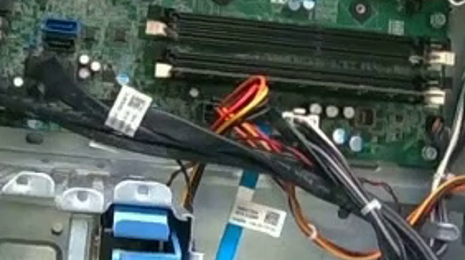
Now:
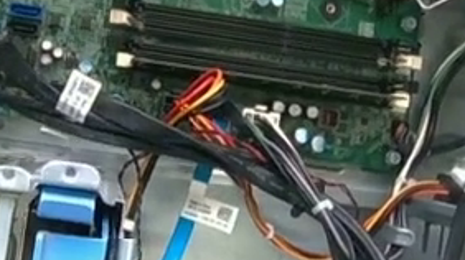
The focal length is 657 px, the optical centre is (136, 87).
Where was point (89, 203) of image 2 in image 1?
[162, 219]
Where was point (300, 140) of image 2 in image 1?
[339, 141]
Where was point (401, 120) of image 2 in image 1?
[436, 116]
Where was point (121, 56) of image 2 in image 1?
[159, 67]
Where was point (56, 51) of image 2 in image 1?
[94, 65]
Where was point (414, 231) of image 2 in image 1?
[457, 225]
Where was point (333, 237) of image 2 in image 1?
[384, 237]
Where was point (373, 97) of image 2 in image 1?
[408, 95]
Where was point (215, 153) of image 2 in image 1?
[263, 160]
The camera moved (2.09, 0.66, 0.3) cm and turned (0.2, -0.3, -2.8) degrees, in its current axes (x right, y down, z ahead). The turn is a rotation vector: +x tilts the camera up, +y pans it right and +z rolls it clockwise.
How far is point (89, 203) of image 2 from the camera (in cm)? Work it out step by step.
Same point in image 1: (162, 219)
Lens distortion: small
Corrected for the turn = (162, 219) rotated by (-0.2, 0.3, 2.8) degrees = (159, 223)
Shift in x = 159 − 89 = 70 px
Pixels from centre = 159 − 136 = 23 px
Depth = (focal length × move right − pixels from centre × move ahead) / shift = (657 × 2.09 − 23 × 0.3) / 70 = (1373.13 − 6.9) / 70 = 1366.23 / 70 = 19.5 cm
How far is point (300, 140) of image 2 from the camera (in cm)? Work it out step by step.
Same point in image 1: (339, 141)
Lens distortion: small
Corrected for the turn = (339, 141) rotated by (-0.2, 0.3, 2.8) degrees = (340, 153)
Shift in x = 340 − 300 = 40 px
Pixels from centre = 340 − 136 = 204 px
Depth = (focal length × move right − pixels from centre × move ahead) / shift = (657 × 2.09 − 204 × 0.3) / 40 = (1373.13 − 61.2) / 40 = 1311.93 / 40 = 32.8 cm
